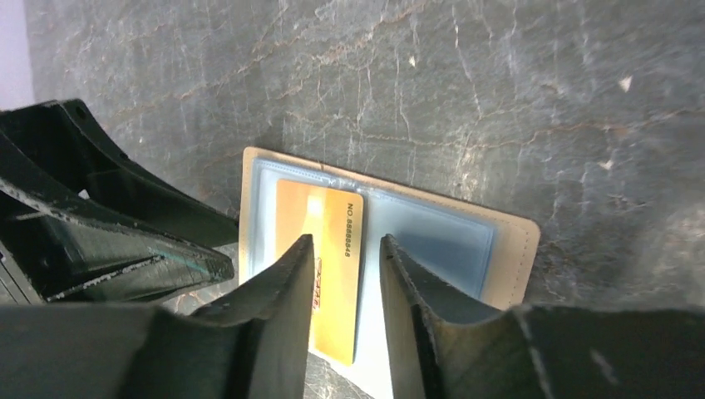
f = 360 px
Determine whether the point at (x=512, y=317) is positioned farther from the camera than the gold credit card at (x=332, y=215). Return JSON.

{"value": false}

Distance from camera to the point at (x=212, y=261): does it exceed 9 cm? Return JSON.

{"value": true}

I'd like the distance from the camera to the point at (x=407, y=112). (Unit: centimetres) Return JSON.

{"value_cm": 15.0}

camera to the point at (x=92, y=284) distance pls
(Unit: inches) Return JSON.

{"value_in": 6.7}

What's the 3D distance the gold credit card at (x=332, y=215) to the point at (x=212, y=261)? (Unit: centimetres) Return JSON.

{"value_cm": 6.8}

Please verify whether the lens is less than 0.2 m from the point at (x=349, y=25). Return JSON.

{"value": true}

